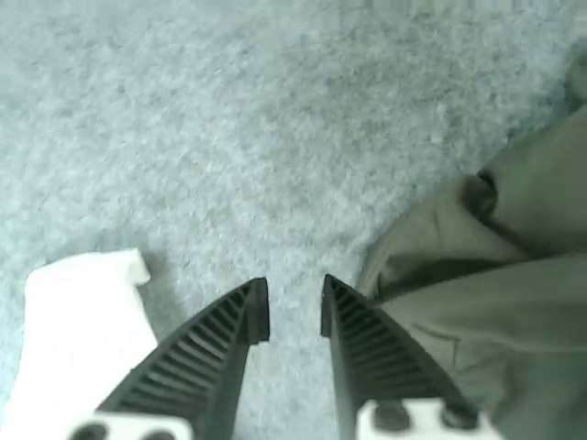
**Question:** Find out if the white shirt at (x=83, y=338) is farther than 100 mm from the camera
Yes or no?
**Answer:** Yes.

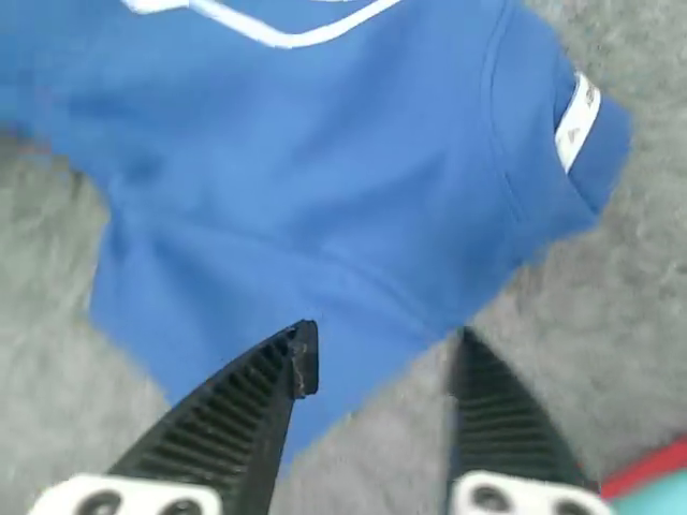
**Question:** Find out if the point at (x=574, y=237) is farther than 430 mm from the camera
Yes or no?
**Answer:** No.

